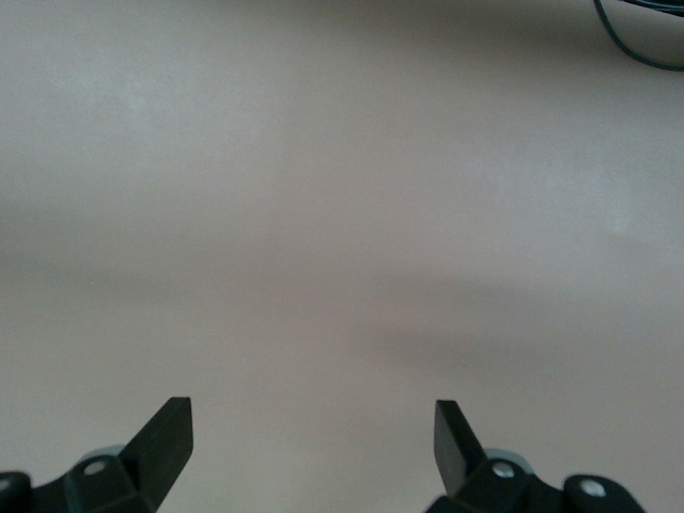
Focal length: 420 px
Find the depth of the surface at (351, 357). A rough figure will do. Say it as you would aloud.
Sixty centimetres

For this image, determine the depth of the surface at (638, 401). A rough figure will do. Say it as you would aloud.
Sixty-three centimetres

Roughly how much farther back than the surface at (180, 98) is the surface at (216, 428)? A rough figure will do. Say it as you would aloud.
Nine centimetres

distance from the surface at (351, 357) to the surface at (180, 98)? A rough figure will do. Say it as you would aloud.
Forty-two centimetres

